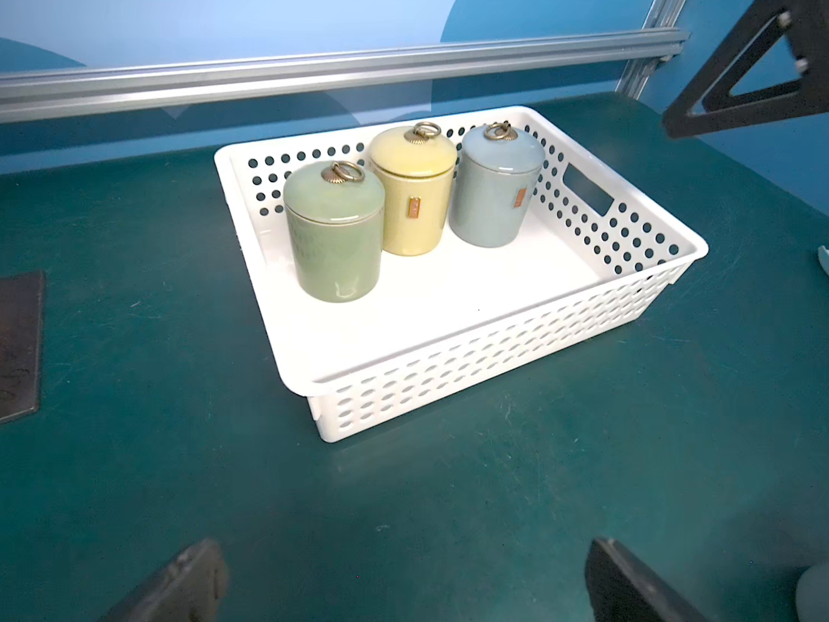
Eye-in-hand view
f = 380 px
Query: If you compare how far the yellow canister seen at x=411, y=154 and the green canister seen at x=332, y=192 are from the gripper's fingertips, which one is closer?
Result: The green canister.
Query: Which vertical direction in the frame gets the white perforated basket seen at x=467, y=311 over to the pale blue tea canister seen at x=501, y=154?
Result: Up.
Query: Sideways direction to move the gripper away from the pale blue tea canister seen at x=501, y=154?
Result: Left.
Query: In the camera image, which side of the white perforated basket seen at x=467, y=311 is the hand on: right or left?
Result: Left.
